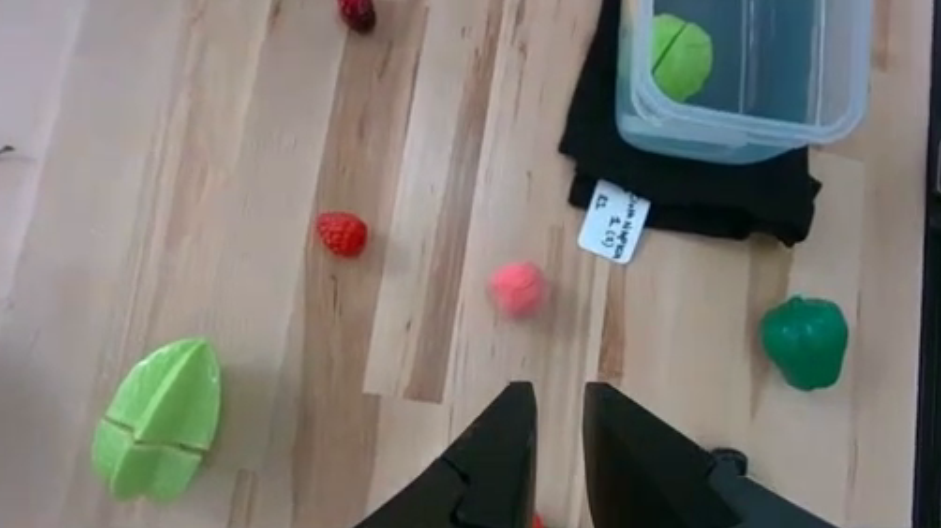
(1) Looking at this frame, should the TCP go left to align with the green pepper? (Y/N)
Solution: N
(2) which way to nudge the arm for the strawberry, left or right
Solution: left
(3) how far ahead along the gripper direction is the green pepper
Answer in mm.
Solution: approx. 226 millimetres
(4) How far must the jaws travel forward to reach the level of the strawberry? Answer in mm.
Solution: approx. 218 millimetres
